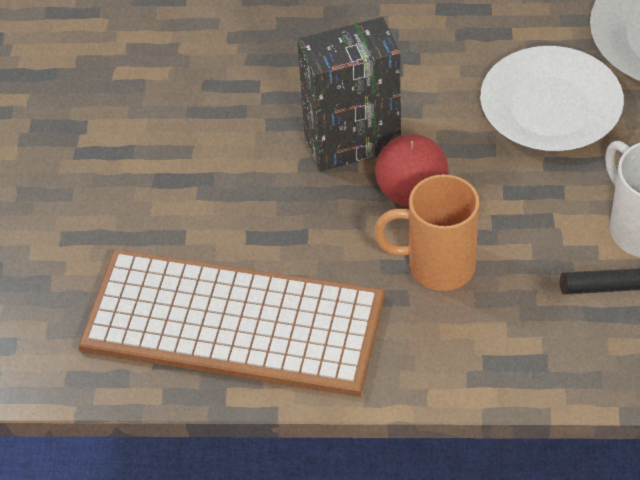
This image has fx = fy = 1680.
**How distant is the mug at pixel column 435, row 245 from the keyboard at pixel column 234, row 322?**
0.23 metres

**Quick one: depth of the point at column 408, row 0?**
2.06 metres

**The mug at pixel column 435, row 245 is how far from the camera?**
1.73 metres

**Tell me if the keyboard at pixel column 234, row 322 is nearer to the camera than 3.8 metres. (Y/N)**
Y

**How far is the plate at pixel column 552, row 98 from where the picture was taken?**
1.95 metres

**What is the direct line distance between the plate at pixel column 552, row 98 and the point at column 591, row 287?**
0.39 metres

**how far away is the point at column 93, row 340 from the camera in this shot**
1.75 metres

